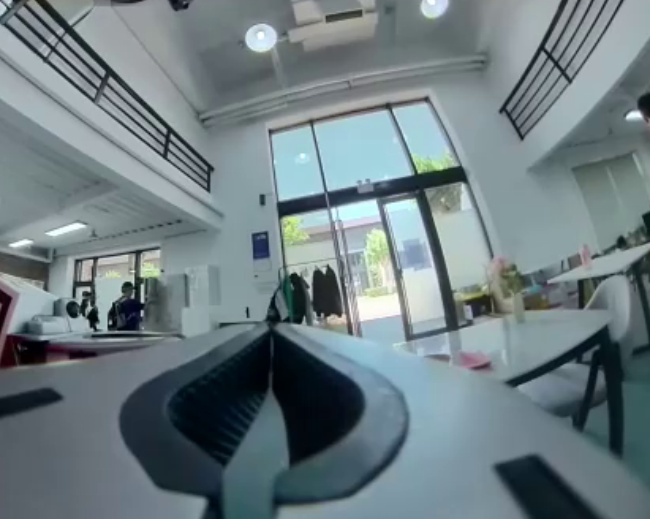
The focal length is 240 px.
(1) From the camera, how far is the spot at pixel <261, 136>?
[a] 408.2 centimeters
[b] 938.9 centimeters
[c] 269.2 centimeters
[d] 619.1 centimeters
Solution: a
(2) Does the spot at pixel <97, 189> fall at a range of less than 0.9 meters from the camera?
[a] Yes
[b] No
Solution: b
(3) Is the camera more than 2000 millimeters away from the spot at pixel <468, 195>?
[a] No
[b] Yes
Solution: b
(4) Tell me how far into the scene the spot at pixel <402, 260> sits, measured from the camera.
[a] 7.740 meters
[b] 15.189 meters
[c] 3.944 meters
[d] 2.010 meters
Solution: c
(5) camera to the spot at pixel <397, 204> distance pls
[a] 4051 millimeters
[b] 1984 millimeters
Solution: a
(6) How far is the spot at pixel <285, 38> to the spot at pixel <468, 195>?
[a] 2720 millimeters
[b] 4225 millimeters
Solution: b
